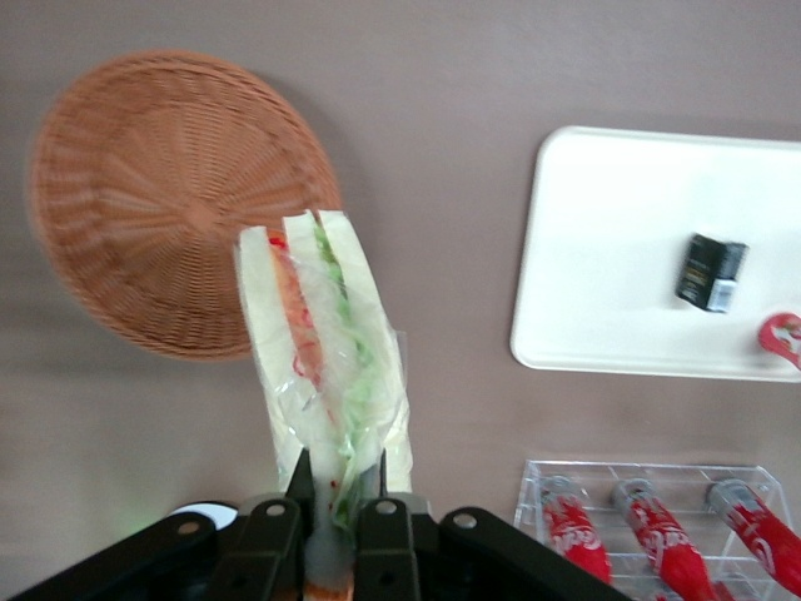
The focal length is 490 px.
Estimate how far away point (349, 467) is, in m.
0.14
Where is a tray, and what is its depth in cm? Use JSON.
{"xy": [621, 199], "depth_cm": 51.1}
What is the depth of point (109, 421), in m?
0.60
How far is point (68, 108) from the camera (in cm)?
42.8
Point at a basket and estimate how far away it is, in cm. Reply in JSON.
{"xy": [168, 150], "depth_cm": 47.8}
